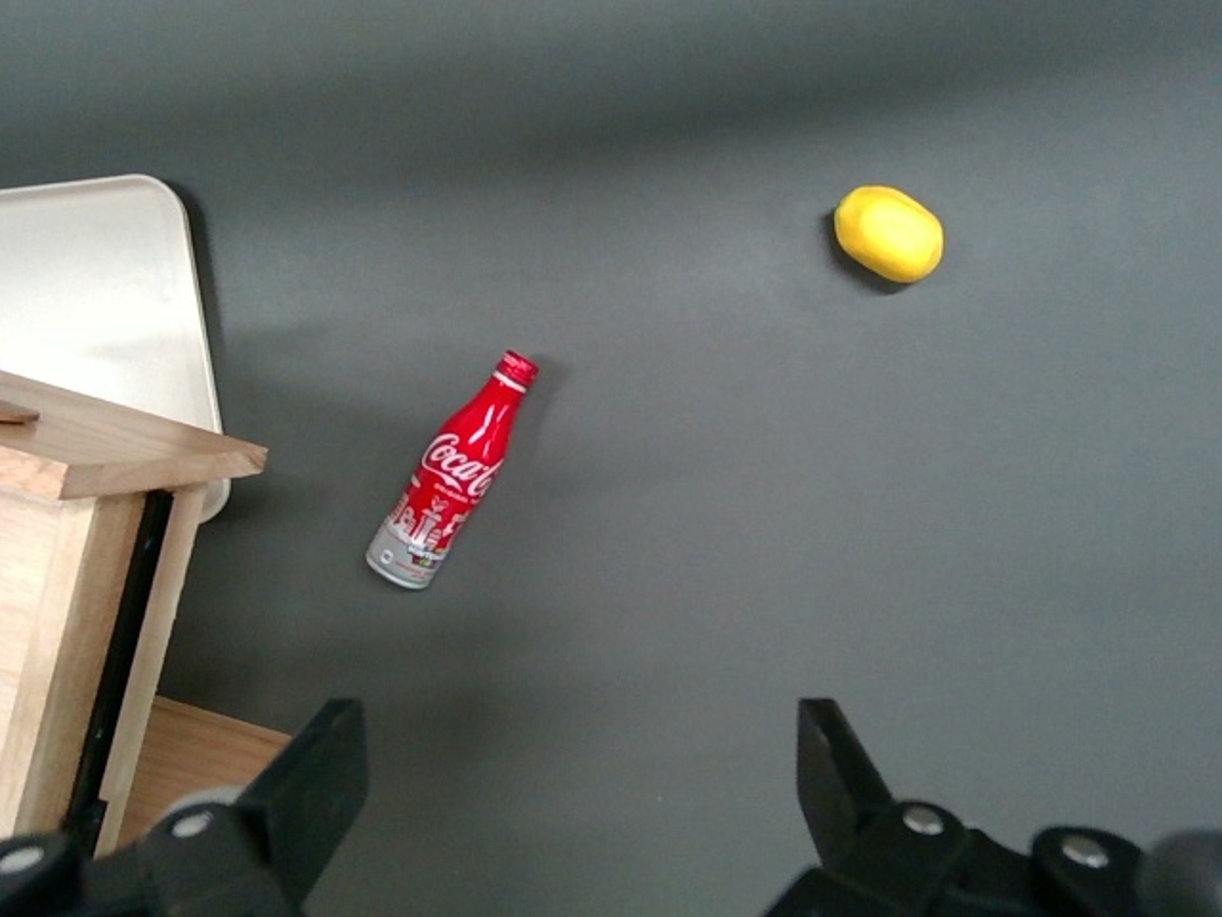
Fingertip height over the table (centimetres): 42.4
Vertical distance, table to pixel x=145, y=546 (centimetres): 25.6
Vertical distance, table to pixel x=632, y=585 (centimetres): 0.0
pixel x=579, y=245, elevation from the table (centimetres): 0.0
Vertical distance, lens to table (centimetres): 57.2
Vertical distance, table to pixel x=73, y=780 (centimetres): 26.6
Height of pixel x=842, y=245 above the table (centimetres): 1.9
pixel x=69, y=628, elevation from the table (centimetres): 28.9
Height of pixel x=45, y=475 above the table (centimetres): 32.3
